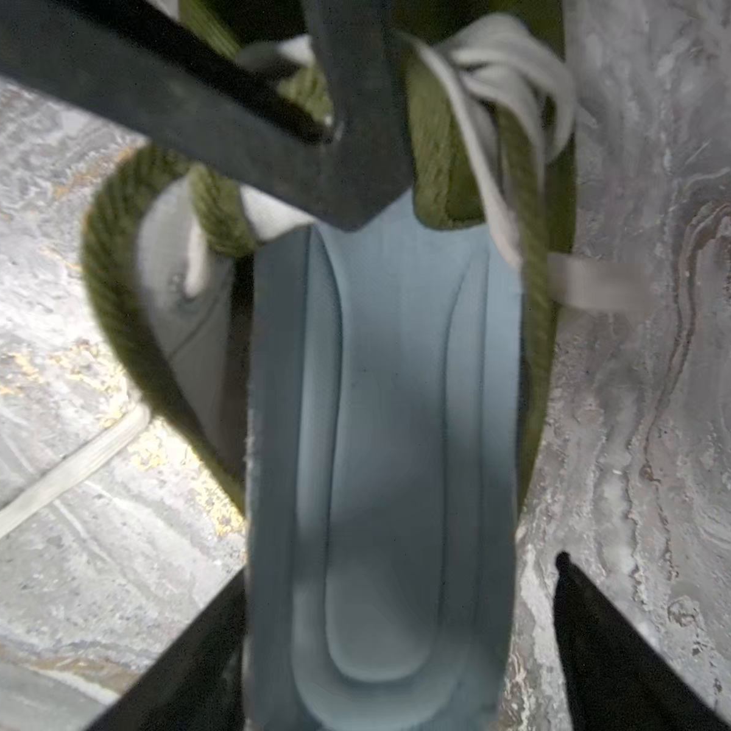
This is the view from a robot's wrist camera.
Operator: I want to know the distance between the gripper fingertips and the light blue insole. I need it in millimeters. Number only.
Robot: 58
